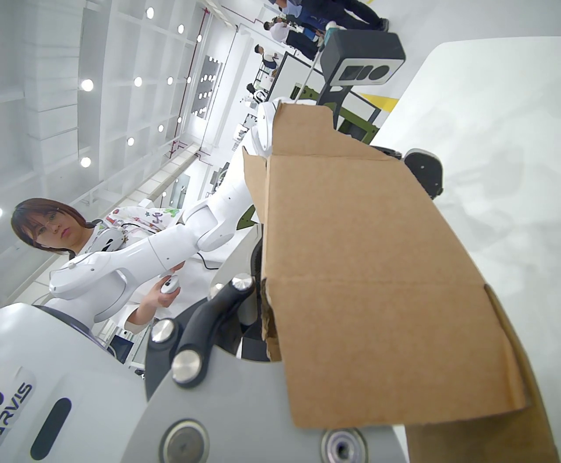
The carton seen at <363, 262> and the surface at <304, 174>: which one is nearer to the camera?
The carton seen at <363, 262>

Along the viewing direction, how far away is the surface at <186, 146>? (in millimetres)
6786 millimetres

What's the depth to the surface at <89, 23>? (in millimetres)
3286 millimetres

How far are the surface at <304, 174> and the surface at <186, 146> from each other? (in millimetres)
7713 millimetres

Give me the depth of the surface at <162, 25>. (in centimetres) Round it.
454 centimetres

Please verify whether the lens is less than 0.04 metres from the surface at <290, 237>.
No

